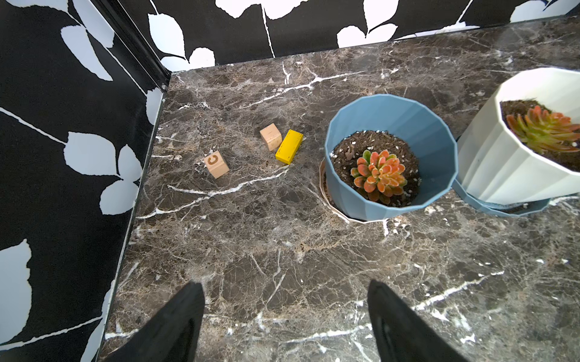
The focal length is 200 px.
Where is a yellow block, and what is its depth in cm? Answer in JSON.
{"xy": [293, 140], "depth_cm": 37.0}
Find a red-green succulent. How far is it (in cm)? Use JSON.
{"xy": [379, 180], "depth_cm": 24.1}
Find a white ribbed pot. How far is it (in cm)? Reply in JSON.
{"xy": [504, 175], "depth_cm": 23.8}
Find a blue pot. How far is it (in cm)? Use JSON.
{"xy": [379, 112], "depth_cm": 26.9}
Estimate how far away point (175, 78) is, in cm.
49.6
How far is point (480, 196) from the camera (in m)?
0.285
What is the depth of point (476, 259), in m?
0.278
